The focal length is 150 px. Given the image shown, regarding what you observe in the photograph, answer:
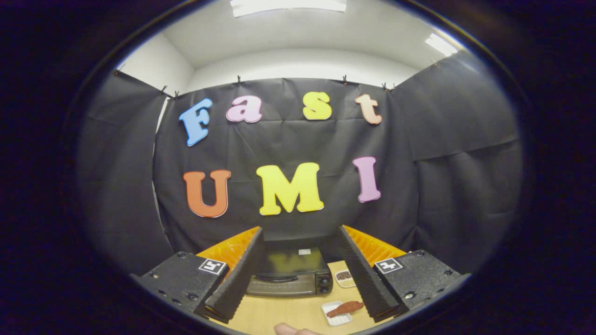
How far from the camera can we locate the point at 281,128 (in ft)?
2.779

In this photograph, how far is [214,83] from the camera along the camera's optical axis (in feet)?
3.608

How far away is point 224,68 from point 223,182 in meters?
1.562

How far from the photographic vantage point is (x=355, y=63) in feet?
4.135

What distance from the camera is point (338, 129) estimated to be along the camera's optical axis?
0.898 metres

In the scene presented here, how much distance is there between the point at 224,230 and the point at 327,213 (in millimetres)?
584

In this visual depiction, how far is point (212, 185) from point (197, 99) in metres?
0.752

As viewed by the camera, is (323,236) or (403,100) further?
(403,100)

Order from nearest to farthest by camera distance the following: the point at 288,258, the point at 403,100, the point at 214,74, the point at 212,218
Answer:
the point at 288,258, the point at 212,218, the point at 403,100, the point at 214,74

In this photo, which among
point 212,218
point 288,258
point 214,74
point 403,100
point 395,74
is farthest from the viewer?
point 395,74

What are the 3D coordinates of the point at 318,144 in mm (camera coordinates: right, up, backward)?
(97, 175, -867)

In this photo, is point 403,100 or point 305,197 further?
point 403,100

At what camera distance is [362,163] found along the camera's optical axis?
33.27 inches

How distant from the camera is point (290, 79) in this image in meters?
0.920

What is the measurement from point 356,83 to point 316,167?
0.947 meters

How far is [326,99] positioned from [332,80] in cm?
28.4

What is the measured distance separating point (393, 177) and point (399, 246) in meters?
0.613

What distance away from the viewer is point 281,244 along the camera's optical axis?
27.91 inches

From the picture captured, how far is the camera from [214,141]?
76.5 centimetres

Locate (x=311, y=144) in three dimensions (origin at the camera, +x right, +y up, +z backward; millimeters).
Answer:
(55, 173, -861)

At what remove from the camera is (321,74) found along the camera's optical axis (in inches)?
44.20

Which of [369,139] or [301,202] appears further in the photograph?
[369,139]

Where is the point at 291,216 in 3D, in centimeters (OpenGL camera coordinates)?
(-5.8, -28.3, -75.8)
